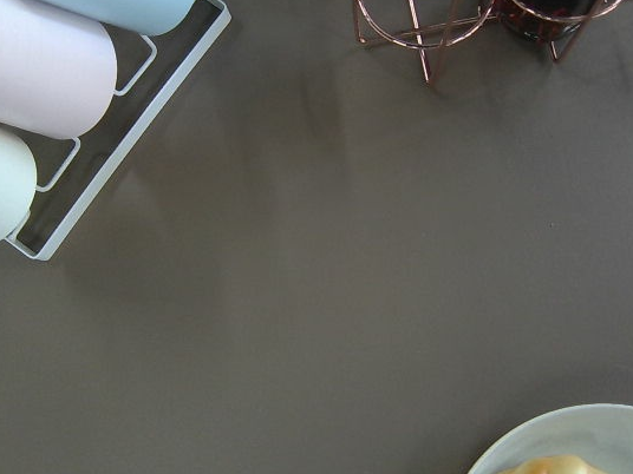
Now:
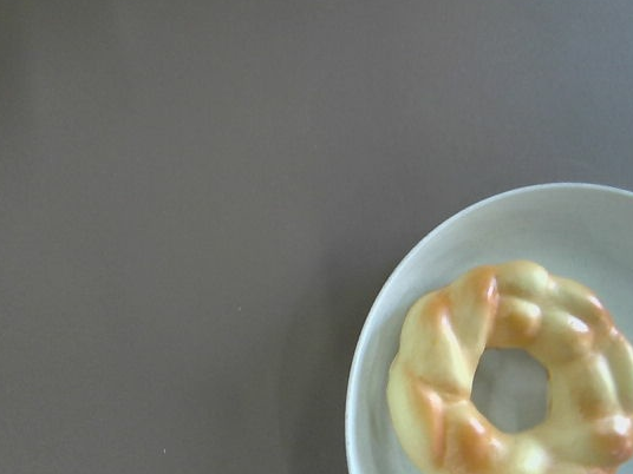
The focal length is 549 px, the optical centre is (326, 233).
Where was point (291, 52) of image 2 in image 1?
[403, 282]
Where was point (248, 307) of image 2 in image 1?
[371, 471]
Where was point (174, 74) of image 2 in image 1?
[321, 300]
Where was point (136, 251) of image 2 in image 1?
[297, 428]
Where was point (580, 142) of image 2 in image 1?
[626, 354]
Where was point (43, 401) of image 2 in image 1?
out of view
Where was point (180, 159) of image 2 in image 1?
[325, 363]
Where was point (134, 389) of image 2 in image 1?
out of view
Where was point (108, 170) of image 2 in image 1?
[278, 369]
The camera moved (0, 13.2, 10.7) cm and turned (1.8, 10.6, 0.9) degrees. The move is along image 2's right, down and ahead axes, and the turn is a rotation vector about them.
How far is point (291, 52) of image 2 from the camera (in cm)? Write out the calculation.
Same point in image 1: (403, 282)
Lens distortion: small
With the camera's turn undone = (403, 282) rotated by (-1.8, -10.6, -0.9) degrees = (302, 299)
Parallax in y = 299 - 52 = 247 px
Pixels from centre = 299 - 233 = 66 px
Depth = (focal length * move down - pixels from centre * move ahead) / parallax = (549 * 13.2 - 66 * 10.7) / 247 = (7246.8 - 706.2) / 247 = 6540.6 / 247 = 26.5 cm
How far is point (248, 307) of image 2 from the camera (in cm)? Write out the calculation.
Same point in image 1: (371, 471)
Lens distortion: small
With the camera's turn undone = (371, 471) rotated by (-1.8, -10.6, -0.9) degrees = (273, 492)
Parallax in y = 492 - 307 = 185 px
Pixels from centre = 492 - 233 = 259 px
Depth = (focal length * move down - pixels from centre * move ahead) / parallax = (549 * 13.2 - 259 * 10.7) / 185 = (7246.8 - 2771.3) / 185 = 4475.5 / 185 = 24.2 cm
